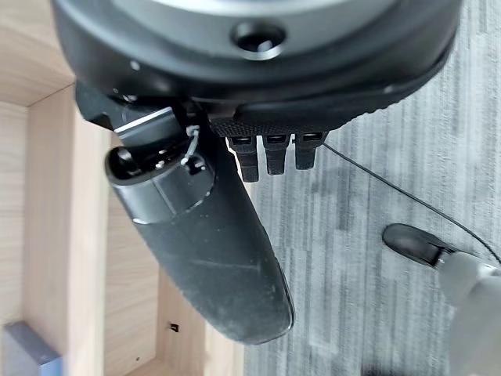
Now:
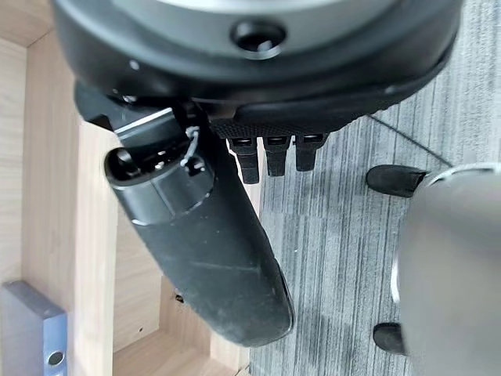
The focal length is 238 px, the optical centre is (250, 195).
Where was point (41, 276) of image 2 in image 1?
[39, 318]
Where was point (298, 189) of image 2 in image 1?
[284, 221]
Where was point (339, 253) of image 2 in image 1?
[323, 284]
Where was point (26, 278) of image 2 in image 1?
[26, 319]
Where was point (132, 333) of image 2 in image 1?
[130, 362]
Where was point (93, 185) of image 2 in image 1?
[84, 241]
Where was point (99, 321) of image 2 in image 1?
[90, 367]
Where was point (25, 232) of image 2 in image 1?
[25, 276]
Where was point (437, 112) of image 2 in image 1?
[406, 153]
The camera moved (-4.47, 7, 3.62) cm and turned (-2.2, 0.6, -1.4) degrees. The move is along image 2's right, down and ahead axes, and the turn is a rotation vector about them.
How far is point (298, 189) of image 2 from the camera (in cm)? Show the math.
Same point in image 1: (284, 221)
Lens distortion: small
With the camera's turn undone = (284, 221) rotated by (2.2, -0.6, 1.4) degrees = (281, 213)
Parallax in y = 213 − 189 = 24 px
Pixels from centre = 213 − 195 = 18 px
Depth = (focal length × move down − pixels from centre × move ahead) / parallax = (238 × 7 − 18 × 3.62) / 24 = (1666 − 65.16) / 24 = 1600.84 / 24 = 66.7 cm
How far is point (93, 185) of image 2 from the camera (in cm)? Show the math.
Same point in image 1: (84, 241)
Lens distortion: small
With the camera's turn undone = (84, 241) rotated by (2.2, -0.6, 1.4) degrees = (80, 228)
Parallax in y = 228 − 185 = 43 px
Pixels from centre = 228 − 195 = 33 px
Depth = (focal length × move down − pixels from centre × move ahead) / parallax = (238 × 7 − 33 × 3.62) / 43 = (1666 − 119.46) / 43 = 1546.54 / 43 = 36.0 cm
